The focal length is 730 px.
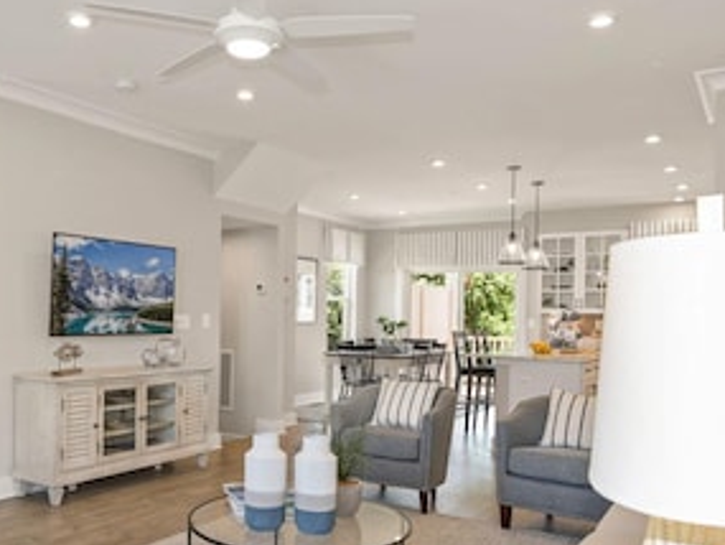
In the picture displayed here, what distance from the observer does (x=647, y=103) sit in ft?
18.2

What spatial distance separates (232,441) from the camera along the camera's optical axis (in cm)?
711

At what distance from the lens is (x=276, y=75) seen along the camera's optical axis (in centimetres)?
465

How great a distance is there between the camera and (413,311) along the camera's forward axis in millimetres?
12003

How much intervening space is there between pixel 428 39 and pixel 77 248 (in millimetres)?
2830

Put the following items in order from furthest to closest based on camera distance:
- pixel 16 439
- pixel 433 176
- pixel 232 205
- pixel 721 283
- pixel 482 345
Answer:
pixel 482 345, pixel 433 176, pixel 232 205, pixel 16 439, pixel 721 283

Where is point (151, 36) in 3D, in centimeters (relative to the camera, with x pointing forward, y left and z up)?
(398, 118, 129)

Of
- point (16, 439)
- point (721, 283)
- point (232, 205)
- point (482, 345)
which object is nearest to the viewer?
point (721, 283)

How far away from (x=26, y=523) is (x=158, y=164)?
10.2 feet

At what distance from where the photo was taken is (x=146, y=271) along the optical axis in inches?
226

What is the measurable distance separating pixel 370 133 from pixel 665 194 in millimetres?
5022

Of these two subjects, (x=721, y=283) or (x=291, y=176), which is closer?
(x=721, y=283)

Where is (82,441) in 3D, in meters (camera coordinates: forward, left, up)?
(4.64, 1.90, -1.15)

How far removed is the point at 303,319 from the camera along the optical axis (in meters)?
10.1

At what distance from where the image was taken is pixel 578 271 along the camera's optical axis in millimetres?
10462

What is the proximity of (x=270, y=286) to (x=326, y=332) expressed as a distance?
3.16 metres

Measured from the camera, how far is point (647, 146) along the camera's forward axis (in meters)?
6.94

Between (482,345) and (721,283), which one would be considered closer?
(721,283)

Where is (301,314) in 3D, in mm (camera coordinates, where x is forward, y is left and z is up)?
(10095, 904, -604)

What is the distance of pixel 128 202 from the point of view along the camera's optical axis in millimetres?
5649

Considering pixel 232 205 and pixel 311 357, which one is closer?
pixel 232 205

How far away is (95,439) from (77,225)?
159cm

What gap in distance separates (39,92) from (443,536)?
387 cm
